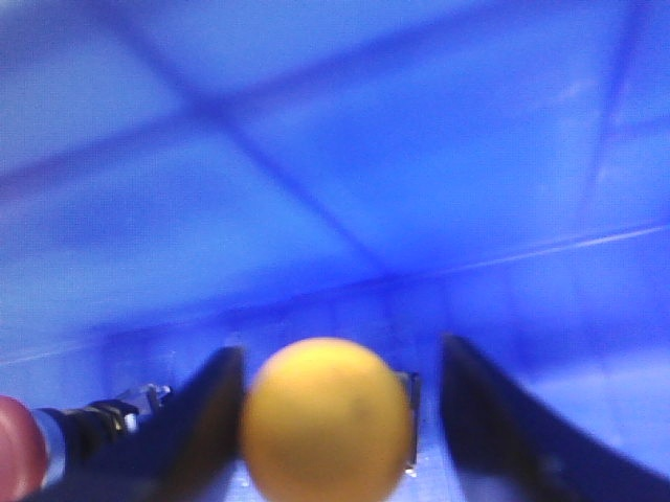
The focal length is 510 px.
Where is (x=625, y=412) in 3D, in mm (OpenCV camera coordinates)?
(80, 48, 145)

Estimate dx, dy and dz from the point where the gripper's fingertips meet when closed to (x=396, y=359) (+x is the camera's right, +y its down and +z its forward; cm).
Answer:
(1.8, 0.8, 5.2)

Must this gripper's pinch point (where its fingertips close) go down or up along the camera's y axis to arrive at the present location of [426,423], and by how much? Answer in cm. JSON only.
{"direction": "down", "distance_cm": 2.6}

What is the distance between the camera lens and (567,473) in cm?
7.0

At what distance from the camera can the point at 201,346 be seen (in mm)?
193

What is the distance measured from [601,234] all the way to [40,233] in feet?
0.484

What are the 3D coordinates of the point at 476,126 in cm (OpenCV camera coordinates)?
(2.3, -1.9, 8.6)

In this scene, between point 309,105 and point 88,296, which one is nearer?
point 309,105

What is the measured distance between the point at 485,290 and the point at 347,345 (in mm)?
71

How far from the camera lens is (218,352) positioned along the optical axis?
11.9 centimetres

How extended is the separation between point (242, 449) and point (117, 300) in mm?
77

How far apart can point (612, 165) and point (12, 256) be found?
0.133 m

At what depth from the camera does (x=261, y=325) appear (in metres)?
0.187

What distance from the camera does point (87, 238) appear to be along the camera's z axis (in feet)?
0.368

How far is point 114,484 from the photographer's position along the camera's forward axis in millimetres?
67

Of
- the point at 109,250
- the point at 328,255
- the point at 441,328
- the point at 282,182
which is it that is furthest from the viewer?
the point at 441,328

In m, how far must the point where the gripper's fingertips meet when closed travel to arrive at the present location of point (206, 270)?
0.051

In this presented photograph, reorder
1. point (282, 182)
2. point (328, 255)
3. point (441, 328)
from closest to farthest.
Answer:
1. point (282, 182)
2. point (328, 255)
3. point (441, 328)

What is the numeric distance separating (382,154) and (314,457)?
0.058m

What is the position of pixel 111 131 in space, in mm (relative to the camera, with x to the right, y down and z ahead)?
(-33, -16, 75)

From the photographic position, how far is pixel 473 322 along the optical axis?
0.538 feet

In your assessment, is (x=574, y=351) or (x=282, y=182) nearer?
(x=282, y=182)

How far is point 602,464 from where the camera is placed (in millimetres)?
68

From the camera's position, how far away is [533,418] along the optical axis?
0.084 meters

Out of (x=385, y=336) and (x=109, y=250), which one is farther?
(x=385, y=336)

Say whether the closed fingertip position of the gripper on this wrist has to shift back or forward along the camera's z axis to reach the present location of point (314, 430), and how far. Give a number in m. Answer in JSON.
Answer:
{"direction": "back", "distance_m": 0.019}

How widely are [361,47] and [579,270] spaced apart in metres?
0.121
